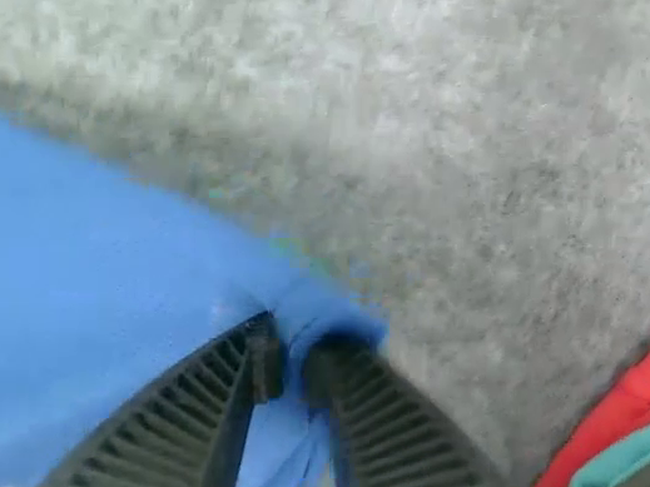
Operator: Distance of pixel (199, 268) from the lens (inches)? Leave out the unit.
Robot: 6.1
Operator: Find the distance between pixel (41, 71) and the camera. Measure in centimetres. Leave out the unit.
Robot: 16.5
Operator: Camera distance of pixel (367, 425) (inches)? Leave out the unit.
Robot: 3.9
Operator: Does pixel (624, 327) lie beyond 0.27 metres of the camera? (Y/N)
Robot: N.
